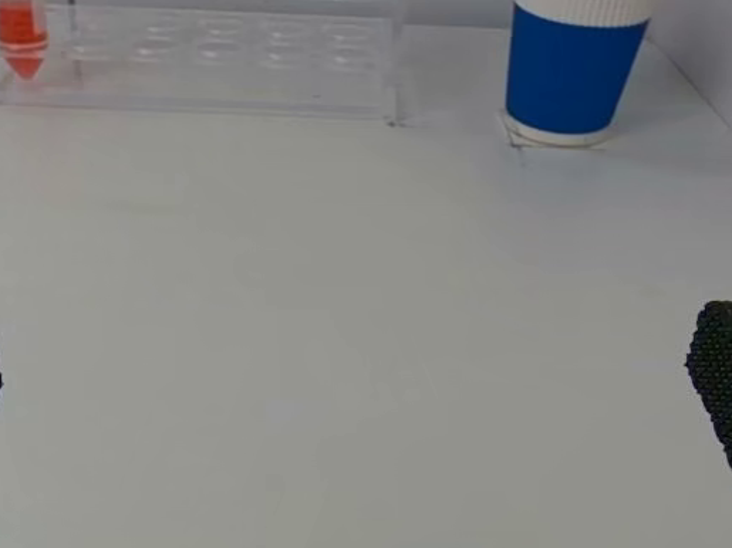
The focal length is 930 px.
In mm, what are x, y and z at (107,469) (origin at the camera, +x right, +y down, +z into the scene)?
(-84, 63, 288)

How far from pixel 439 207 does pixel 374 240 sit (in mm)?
47

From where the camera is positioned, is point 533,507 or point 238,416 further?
point 238,416

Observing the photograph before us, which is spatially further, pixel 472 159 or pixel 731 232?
pixel 472 159

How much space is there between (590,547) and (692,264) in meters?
0.19

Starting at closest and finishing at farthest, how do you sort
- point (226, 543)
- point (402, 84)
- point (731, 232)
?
point (226, 543) < point (731, 232) < point (402, 84)

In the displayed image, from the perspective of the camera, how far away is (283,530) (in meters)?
0.27

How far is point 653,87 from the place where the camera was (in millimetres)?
615

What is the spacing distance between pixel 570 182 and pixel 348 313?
6.79 inches

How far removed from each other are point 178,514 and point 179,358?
8.0cm

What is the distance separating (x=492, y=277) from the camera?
408mm

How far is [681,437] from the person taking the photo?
1.081ft

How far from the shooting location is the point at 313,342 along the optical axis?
1.168 feet

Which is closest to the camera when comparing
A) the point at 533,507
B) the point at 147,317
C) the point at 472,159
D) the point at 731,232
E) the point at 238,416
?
the point at 533,507

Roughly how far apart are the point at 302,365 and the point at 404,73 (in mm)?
308

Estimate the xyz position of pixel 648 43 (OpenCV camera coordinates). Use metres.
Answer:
(0.193, -0.158, 0.685)

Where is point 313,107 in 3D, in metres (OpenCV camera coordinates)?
(-0.032, -0.094, 0.544)

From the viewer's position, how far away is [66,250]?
0.40 metres

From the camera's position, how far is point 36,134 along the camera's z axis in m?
0.49

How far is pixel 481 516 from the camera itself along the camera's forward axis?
0.946 feet

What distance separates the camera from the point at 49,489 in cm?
27.8

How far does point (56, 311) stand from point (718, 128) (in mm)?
400

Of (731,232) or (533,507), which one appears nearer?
(533,507)
